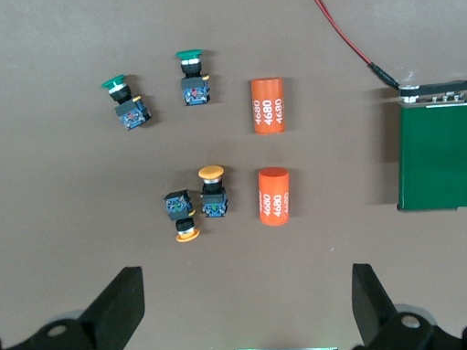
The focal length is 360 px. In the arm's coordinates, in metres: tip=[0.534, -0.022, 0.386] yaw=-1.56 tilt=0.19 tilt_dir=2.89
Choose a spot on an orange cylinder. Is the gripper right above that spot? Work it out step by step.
Orange cylinder: pixel (274, 178)
Going straight down, the gripper lands at: (277, 114)
Error right in the picture ≈ -0.006 m
Error up in the picture ≈ -0.096 m
Picture right, in the arm's axes = (cos(yaw), sin(yaw)) = (cos(-1.56), sin(-1.56)) = (0.011, -1.000)
Picture up, in the arm's axes = (-sin(yaw), cos(yaw)) = (1.000, 0.011)
Move = error right × picture right + error up × picture up = -0.006 × (0.011, -1.000) + (-0.096) × (1.000, 0.011) = (-0.096, 0.005) m
New position = tip + move = (0.534, -0.022) + (-0.096, 0.005) = (0.438, -0.017) m
Distance to move = √((-0.096)² + 0.005²) = 0.096 m
Lined up (within 0.02 m)? 0.096 ≥ 0.02, so no
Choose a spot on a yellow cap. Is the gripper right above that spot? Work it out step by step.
Yellow cap: pixel (211, 172)
Going straight down, the gripper lands at: (277, 114)
Error right in the picture ≈ -0.104 m
Error up in the picture ≈ -0.092 m
Picture right, in the arm's axes = (cos(yaw), sin(yaw)) = (cos(-1.56), sin(-1.56)) = (0.011, -1.000)
Picture up, in the arm's axes = (-sin(yaw), cos(yaw)) = (1.000, 0.011)
Move = error right × picture right + error up × picture up = -0.104 × (0.011, -1.000) + (-0.092) × (1.000, 0.011) = (-0.093, 0.103) m
New position = tip + move = (0.534, -0.022) + (-0.093, 0.103) = (0.441, 0.081) m
Distance to move = √((-0.093)² + 0.103²) = 0.139 m
Lined up (within 0.02 m)? 0.139 ≥ 0.02, so no
